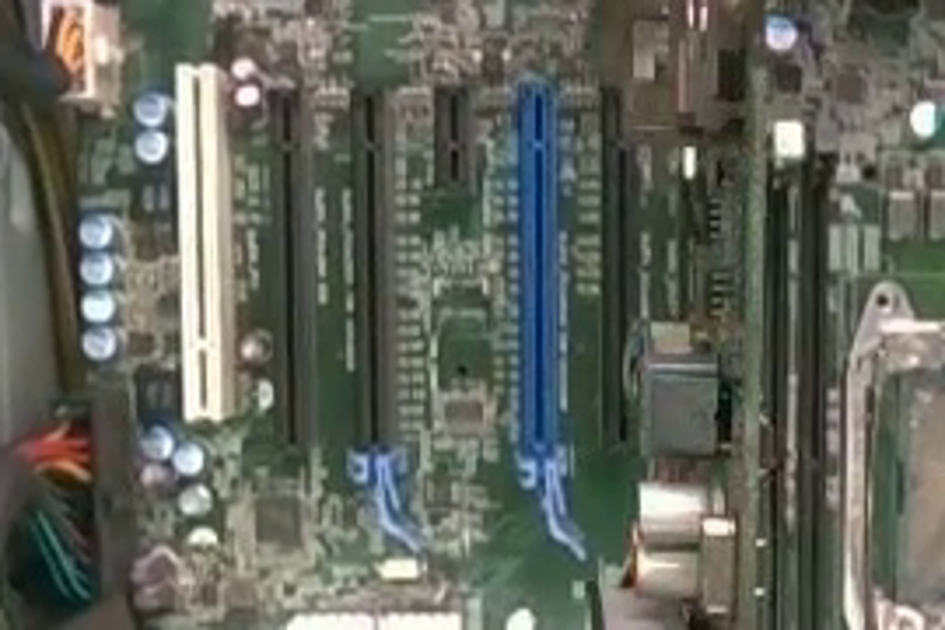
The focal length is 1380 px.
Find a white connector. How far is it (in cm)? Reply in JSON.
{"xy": [201, 92], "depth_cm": 33.2}
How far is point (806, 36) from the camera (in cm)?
34.2
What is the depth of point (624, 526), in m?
0.351
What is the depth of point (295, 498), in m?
0.350
